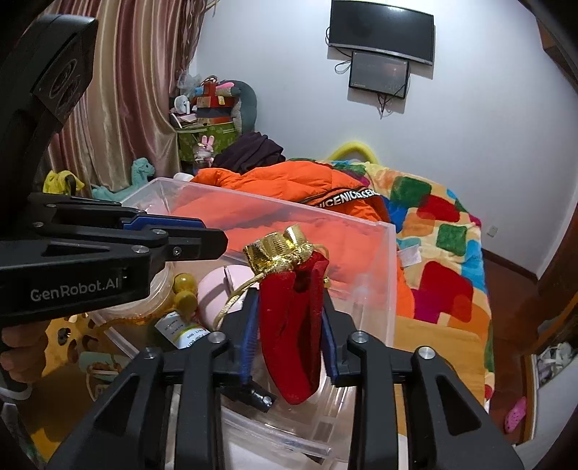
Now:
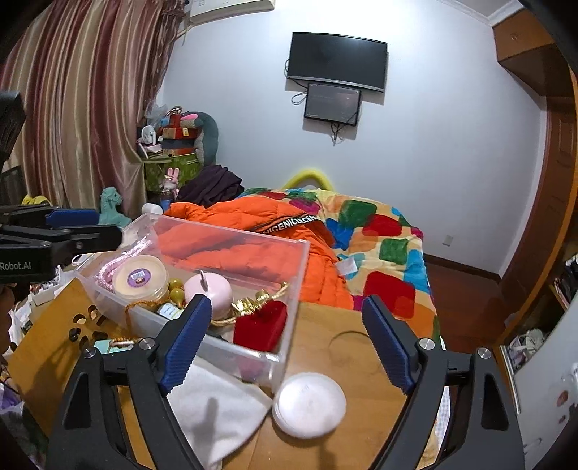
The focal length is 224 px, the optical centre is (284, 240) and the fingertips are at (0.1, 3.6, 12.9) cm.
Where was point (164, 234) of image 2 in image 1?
[188, 205]
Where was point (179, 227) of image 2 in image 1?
[207, 196]
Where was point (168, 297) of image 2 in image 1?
[172, 305]
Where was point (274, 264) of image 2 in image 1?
[330, 252]
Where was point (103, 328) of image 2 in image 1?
[94, 333]
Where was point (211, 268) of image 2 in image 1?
[243, 255]
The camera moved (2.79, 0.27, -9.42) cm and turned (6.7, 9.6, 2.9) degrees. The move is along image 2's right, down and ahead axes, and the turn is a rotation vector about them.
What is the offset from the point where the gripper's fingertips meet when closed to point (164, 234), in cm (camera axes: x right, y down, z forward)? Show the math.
Match in image 1: (188, 205)
Lens distortion: too large to triangulate
Depth: about 30.7 cm
Right of the camera: about -18.3 cm
Down from the camera: about -0.9 cm
Offset = (right, down, depth) - fingertips = (-18.3, -0.9, 30.7) - (0.1, 3.6, 12.9) = (-18.4, -4.5, 17.8) cm
Between the fingers? no
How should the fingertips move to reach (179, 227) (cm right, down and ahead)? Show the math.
Match in image 1: (207, 196)
Lens distortion: too large to triangulate
Depth: about 29.5 cm
Right of the camera: about -15.1 cm
Down from the camera: about -1.9 cm
Offset = (right, down, depth) - fingertips = (-15.1, -1.9, 29.5) - (0.1, 3.6, 12.9) = (-15.2, -5.5, 16.6) cm
Between the fingers? no
